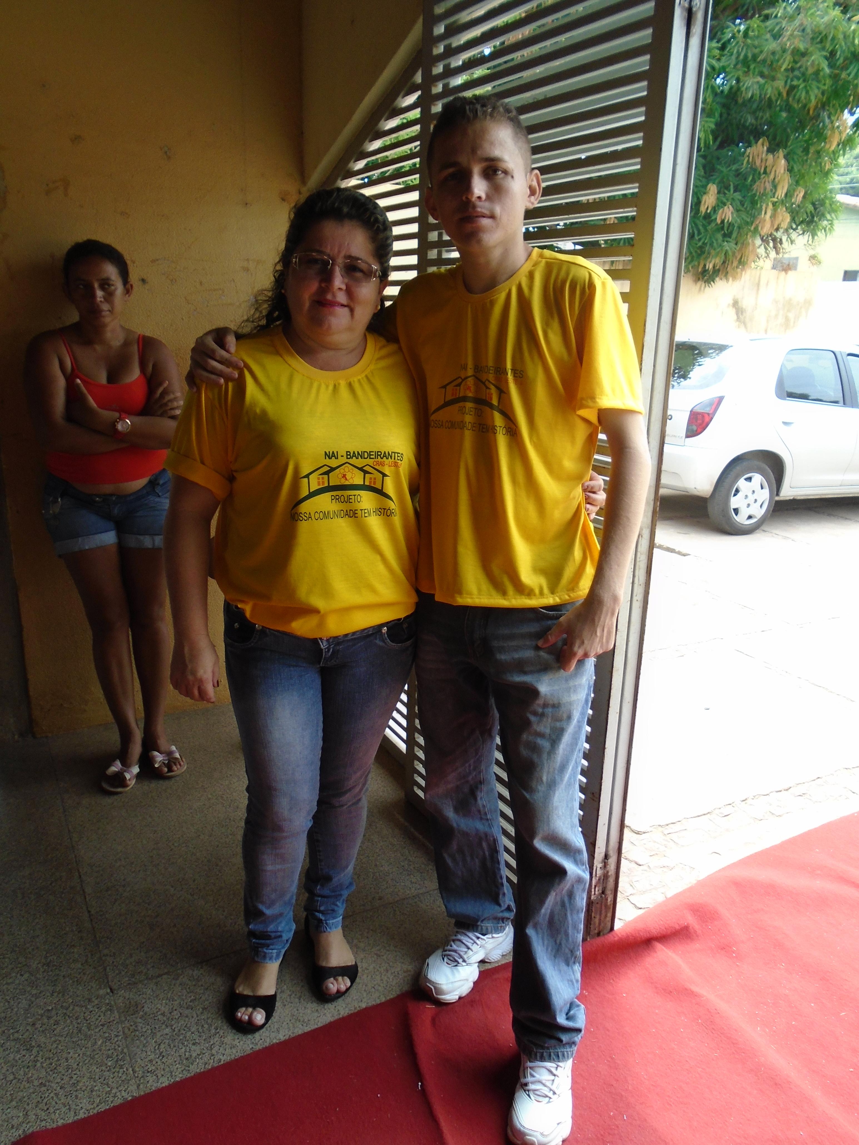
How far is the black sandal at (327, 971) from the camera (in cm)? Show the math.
Edges: (307, 914), (320, 1000)
Actual span ≈ 19.1 cm
Apparent span = √((320 - 307)² + (1000 - 914)²) = 87 px
Focal length ≈ 860 px
Distance from the camera = focal length × actual span / apparent span = 860 × 19.1 / 87 = 188.8 cm
